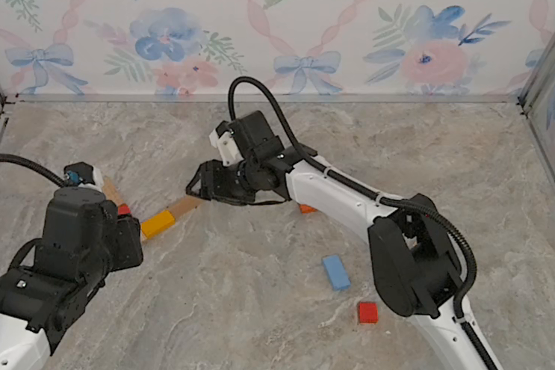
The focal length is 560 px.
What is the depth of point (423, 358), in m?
0.882
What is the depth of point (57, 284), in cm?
58.7
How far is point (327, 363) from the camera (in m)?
0.877
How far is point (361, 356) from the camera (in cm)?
88.2
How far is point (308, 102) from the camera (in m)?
1.237
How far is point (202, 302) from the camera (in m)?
0.939
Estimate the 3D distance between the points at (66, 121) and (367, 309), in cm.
71.8
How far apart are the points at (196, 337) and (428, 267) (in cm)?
40.3
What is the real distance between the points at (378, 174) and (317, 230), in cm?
18.8
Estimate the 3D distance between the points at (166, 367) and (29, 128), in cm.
59.8
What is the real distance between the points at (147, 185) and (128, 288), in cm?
22.1
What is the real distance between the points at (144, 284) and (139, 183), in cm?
21.7
